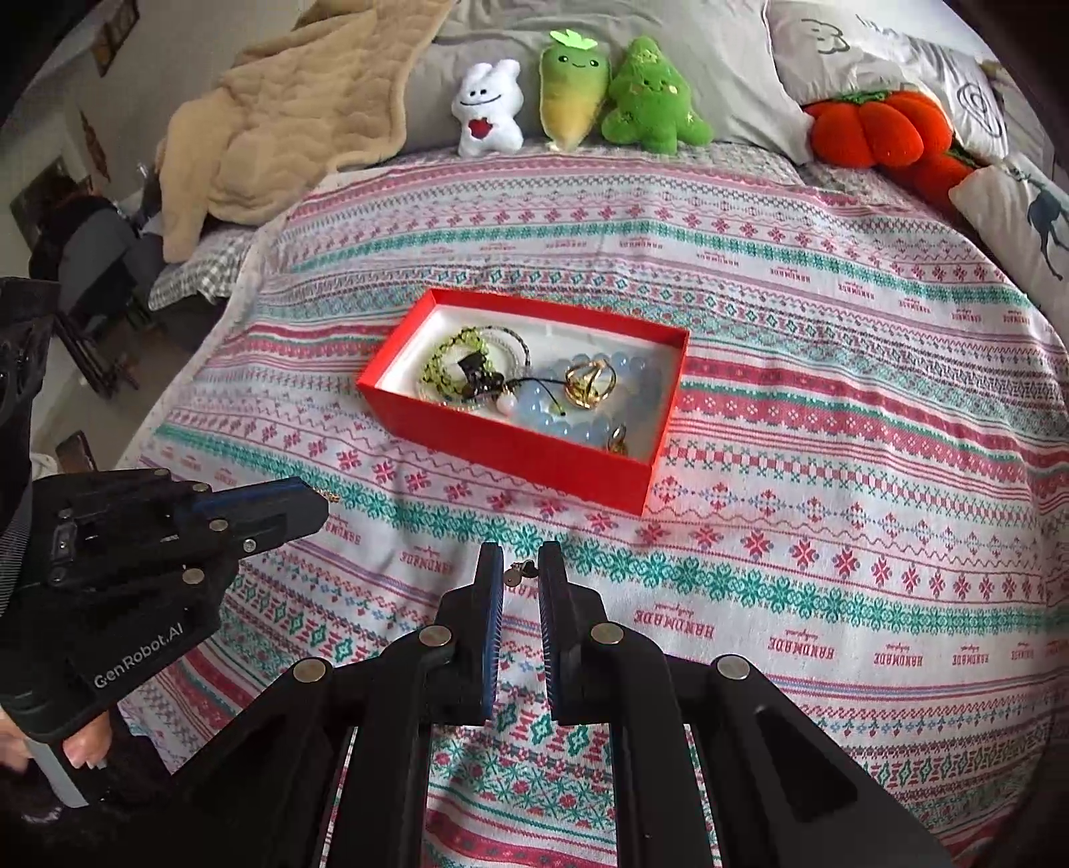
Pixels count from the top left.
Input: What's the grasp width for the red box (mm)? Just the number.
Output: 108
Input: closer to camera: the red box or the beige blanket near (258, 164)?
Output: red box
